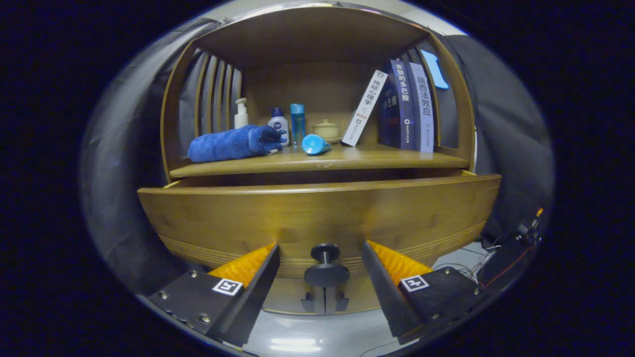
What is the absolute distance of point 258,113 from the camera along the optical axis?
47.7 cm

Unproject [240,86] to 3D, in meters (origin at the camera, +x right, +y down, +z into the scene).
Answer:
(-0.282, -0.396, 0.411)

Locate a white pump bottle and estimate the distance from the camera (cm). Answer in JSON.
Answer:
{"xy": [241, 113], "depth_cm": 38.5}

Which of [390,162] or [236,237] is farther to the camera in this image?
[390,162]

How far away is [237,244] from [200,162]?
0.703 ft

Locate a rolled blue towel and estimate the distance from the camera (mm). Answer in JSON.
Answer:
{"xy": [230, 143], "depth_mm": 234}

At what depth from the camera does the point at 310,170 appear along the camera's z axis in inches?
7.75

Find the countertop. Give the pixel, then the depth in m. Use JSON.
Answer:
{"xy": [387, 157], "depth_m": 0.214}

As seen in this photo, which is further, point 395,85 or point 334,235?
point 395,85

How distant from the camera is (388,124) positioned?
383 millimetres

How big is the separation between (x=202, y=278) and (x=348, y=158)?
213mm

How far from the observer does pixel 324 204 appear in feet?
0.435

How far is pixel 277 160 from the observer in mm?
212

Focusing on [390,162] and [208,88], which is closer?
[390,162]

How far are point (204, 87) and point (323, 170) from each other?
0.374 metres

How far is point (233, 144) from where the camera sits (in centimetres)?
23.5

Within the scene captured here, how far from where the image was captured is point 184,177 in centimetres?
19.6

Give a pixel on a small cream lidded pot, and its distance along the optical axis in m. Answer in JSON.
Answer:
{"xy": [326, 130], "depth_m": 0.408}

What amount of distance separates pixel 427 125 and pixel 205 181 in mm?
432

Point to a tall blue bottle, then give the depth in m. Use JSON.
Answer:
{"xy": [297, 124], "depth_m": 0.425}

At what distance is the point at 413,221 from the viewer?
143 millimetres

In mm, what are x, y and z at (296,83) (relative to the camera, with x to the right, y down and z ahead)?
(-85, -399, 446)
